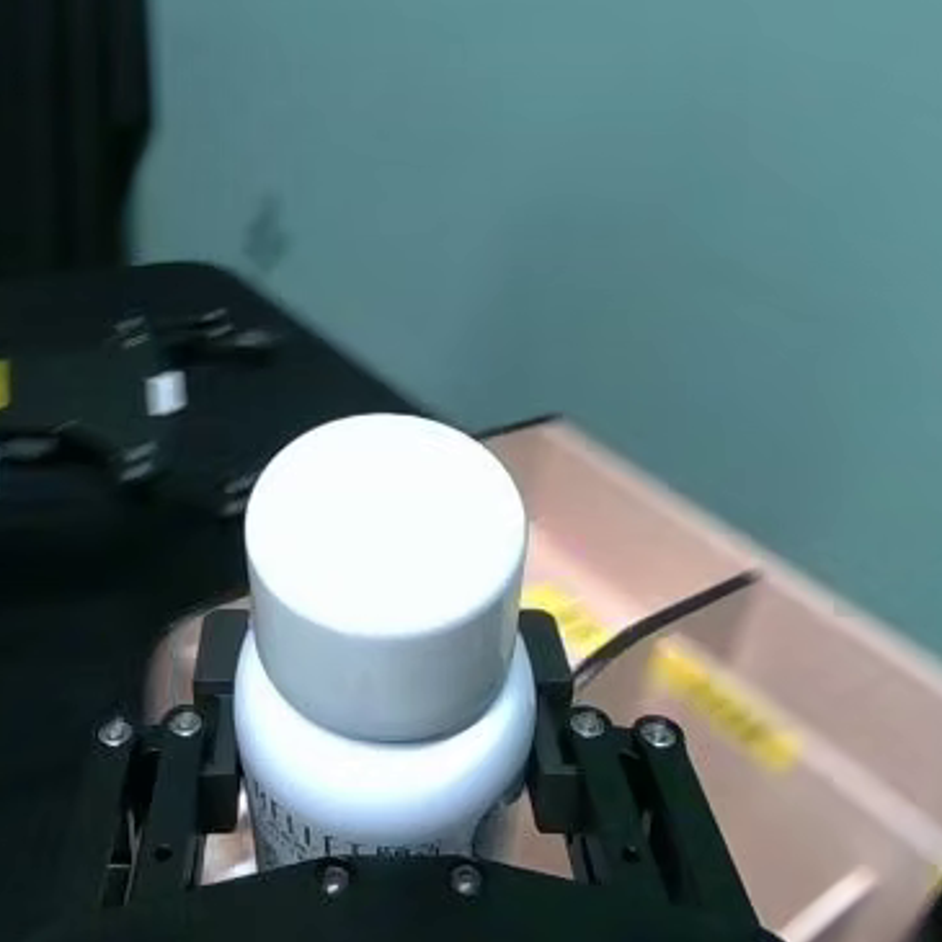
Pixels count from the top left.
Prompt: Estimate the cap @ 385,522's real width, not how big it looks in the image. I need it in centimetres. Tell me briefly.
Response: Around 3.1 cm, I'd say.

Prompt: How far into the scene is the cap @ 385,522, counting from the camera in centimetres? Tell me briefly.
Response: Approximately 12.1 cm.

